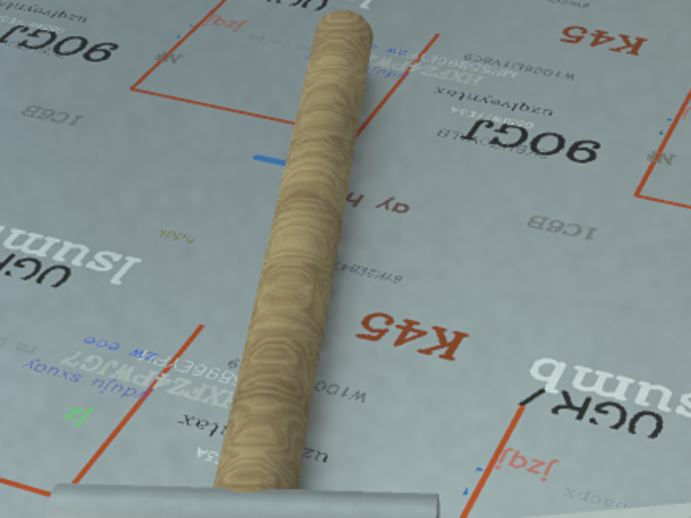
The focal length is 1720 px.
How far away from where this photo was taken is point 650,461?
0.533 meters

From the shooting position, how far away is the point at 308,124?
0.654 metres

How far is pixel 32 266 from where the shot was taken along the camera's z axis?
0.630 metres

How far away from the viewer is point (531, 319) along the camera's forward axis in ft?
1.945

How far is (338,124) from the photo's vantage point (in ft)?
2.150

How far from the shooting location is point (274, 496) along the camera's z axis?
19.35 inches

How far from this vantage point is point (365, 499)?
0.489 meters

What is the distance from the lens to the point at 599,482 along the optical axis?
527mm

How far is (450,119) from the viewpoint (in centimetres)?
69.9
